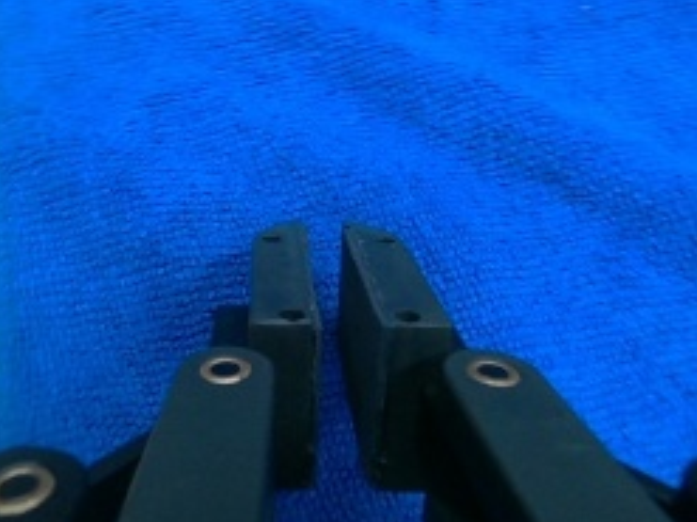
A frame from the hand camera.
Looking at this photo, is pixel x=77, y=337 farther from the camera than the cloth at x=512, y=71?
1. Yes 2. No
2
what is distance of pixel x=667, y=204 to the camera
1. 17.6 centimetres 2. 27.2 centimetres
1
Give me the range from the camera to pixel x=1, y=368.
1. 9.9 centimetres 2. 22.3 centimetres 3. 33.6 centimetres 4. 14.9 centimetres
1
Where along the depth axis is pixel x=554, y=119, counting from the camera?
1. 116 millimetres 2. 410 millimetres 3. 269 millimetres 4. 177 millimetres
4
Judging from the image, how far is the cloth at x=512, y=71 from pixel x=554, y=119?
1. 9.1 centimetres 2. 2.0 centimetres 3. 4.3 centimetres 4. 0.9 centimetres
2
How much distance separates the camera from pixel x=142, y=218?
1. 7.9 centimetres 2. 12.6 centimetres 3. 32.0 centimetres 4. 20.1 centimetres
2
